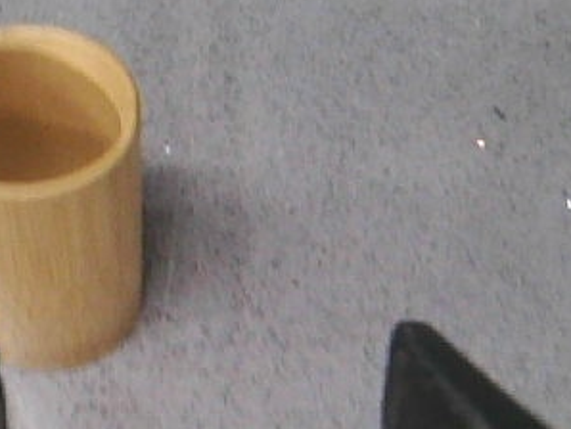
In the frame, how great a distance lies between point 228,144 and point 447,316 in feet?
0.46

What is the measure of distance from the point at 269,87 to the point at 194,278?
5.23 inches

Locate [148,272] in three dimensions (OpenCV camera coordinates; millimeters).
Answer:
(-63, 27, 435)

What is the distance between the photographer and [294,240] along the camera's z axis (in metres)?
0.46

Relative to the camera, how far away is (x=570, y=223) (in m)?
0.48

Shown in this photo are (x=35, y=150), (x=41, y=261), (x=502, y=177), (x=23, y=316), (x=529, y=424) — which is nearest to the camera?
(x=529, y=424)

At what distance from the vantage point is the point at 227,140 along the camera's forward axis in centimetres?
49.0

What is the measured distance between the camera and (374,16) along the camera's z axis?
56.2cm

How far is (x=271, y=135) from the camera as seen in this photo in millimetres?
497

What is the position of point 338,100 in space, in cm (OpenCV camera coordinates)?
(2.9, -6.2, 51.7)

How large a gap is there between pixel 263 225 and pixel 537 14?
0.24m

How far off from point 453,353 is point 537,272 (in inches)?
14.56

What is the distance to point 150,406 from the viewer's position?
15.61 inches

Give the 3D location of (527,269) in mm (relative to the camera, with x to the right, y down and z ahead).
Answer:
(113, 25, 465)

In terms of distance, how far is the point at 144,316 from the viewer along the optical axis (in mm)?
421

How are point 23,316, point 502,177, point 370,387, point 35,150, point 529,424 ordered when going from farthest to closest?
1. point 502,177
2. point 370,387
3. point 35,150
4. point 23,316
5. point 529,424

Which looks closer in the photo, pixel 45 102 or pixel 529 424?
pixel 529 424

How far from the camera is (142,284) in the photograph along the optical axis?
1.412ft

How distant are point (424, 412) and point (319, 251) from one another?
1.162 feet

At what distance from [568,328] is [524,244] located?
0.153 ft

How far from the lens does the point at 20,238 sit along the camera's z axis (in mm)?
309

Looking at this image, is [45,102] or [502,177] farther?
[502,177]
